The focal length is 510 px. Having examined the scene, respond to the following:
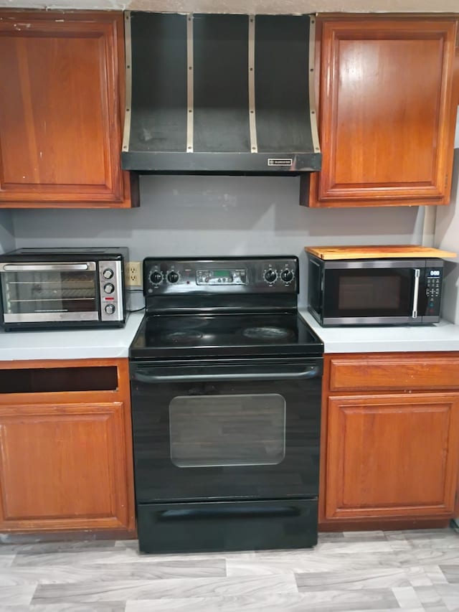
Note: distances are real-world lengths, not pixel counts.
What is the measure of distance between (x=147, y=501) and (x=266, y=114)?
163 cm

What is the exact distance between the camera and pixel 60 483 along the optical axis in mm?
2025

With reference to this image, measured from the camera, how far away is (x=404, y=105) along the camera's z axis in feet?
6.95

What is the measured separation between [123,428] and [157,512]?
37 centimetres

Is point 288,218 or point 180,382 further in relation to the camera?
point 288,218

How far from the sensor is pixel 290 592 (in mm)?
1886

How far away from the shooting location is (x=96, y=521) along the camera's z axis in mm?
2076

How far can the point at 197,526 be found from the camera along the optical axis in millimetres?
2059

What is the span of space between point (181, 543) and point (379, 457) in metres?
0.88

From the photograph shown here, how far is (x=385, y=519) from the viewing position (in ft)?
7.11

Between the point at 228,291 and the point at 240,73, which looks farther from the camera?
the point at 228,291

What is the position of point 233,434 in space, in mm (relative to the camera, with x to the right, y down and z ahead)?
(16, 508, 2010)

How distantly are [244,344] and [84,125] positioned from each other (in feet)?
3.59

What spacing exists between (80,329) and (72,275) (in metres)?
0.23

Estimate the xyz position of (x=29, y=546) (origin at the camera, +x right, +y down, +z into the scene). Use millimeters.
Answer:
(-845, 1016, 2146)

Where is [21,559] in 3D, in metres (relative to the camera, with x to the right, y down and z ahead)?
(-0.85, 1.03, 2.07)

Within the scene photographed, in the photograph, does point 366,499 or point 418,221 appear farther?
point 418,221

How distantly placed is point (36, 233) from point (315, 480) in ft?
5.57

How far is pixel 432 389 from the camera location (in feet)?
6.70

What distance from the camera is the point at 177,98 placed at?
6.74 feet

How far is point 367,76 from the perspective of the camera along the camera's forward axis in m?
2.09
